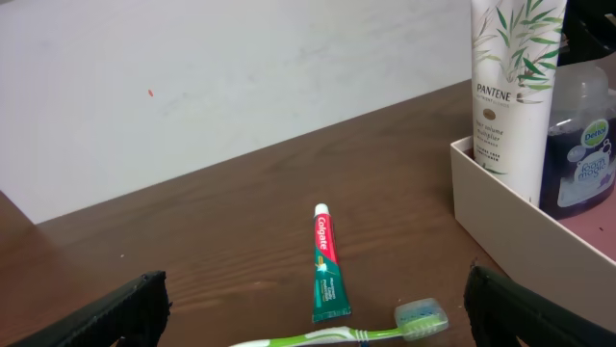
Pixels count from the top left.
A robot reported the tube as the less distant object compared with the toothpaste. Was that report accurate?
yes

To put a marker next to the tube on the side farthest from the toothpaste, should it go on the left or right of the tube in the photo?
right

Calling sorted(objects, key=lambda o: o.y) on pixel coordinates with y pointing down, which is first, the toothpaste or the bottle at (582, 145)?
the bottle

Suppose a sound pulse were emitted from the camera. Which would it hit sooner, the tube or the toothpaste?
the tube

If a finger tracing straight across the picture must touch the toothpaste before the bottle at (582, 145), does it start from the right or left?
left

Which direction in the picture, right or left, would the tube travel if it were pushed directly away from the gripper?
right

